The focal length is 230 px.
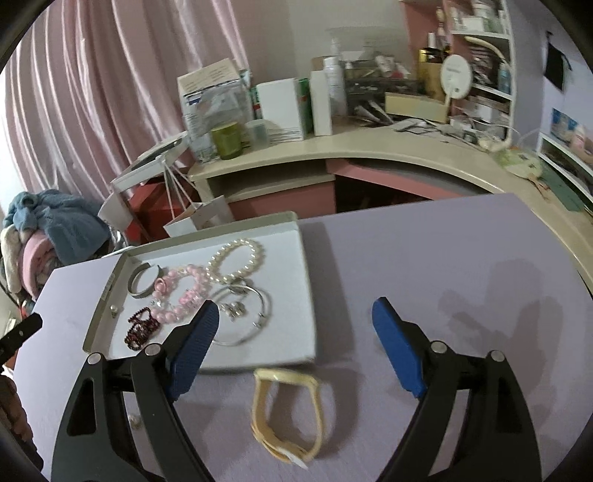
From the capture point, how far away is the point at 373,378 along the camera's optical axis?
154 mm

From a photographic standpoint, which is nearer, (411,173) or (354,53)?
(411,173)

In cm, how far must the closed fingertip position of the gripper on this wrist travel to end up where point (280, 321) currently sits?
9.1

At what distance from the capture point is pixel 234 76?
567 mm

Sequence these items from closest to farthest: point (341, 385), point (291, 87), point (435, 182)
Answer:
1. point (341, 385)
2. point (435, 182)
3. point (291, 87)

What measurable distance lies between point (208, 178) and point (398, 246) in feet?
1.680

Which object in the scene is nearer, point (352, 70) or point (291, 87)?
point (291, 87)

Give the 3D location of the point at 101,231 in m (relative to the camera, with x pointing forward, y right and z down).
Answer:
(0.841, -0.977, -0.050)

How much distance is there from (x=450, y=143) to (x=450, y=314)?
550mm

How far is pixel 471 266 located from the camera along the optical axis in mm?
207

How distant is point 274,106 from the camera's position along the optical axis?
21.69 inches

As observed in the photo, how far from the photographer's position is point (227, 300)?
0.780ft

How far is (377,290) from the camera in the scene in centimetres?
21.7

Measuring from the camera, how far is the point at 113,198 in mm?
494

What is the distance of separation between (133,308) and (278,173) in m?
0.534

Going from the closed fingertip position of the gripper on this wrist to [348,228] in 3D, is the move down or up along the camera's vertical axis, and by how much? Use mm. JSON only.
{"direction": "up", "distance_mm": 53}

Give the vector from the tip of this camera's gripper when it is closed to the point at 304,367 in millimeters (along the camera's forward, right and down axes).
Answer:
(44, 6, 70)

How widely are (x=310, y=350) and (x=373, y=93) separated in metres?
0.839

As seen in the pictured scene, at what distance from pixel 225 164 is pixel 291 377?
22.01 inches

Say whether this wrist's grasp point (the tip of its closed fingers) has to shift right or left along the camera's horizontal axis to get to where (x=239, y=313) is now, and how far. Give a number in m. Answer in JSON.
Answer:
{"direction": "left", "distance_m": 0.059}

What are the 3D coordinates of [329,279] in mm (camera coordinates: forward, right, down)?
(239, 36, 40)

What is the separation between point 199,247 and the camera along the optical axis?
0.307m

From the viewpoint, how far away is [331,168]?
60.7 centimetres

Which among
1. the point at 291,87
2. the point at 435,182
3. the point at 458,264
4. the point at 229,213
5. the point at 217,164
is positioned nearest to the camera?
the point at 458,264

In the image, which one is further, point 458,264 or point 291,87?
point 291,87

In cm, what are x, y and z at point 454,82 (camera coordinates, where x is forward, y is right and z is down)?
(47.4, 52.3, -52.3)

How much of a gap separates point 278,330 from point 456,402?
17.7 cm
